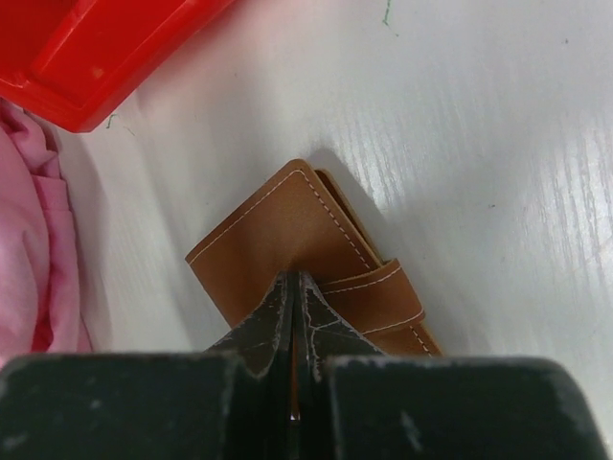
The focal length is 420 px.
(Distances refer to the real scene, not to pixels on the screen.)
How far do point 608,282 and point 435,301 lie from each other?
4.9 centimetres

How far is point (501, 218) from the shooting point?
0.125 m

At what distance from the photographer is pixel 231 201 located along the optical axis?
0.165 metres

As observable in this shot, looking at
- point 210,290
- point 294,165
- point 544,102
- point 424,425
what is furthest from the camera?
point 210,290

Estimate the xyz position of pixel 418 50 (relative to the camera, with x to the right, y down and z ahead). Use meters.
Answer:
(0.033, -0.053, 0.122)

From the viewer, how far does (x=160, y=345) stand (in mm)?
210

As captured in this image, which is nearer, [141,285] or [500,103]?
[500,103]

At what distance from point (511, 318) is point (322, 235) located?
66 mm

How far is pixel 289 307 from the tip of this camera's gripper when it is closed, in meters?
0.044

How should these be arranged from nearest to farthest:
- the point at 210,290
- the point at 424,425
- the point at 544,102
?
the point at 424,425 → the point at 544,102 → the point at 210,290

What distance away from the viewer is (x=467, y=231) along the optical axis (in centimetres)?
13.1

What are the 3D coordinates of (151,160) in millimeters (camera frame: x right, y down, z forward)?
(-67, -30, 177)

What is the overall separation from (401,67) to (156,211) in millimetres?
120

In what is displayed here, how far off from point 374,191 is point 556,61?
0.061 m

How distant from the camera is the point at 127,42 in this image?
0.445 feet

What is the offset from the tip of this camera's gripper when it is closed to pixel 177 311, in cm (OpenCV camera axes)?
(-5.7, 2.2, 4.8)

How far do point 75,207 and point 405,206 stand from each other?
0.174 meters

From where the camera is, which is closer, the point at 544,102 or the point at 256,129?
the point at 544,102

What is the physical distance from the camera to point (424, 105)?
125mm

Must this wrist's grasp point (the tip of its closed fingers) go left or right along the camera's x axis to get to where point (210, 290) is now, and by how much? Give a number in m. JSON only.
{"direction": "left", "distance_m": 0.035}

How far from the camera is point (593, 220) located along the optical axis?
0.116m

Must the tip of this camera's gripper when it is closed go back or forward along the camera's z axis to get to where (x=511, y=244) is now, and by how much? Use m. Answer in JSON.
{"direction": "back", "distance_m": 0.023}

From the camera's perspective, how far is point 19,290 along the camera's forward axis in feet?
0.654

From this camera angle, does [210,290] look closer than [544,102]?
No

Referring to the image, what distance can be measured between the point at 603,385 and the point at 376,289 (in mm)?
74

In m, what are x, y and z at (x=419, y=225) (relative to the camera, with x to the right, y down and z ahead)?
(0.037, -0.001, 0.137)

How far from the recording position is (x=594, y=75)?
0.106 meters
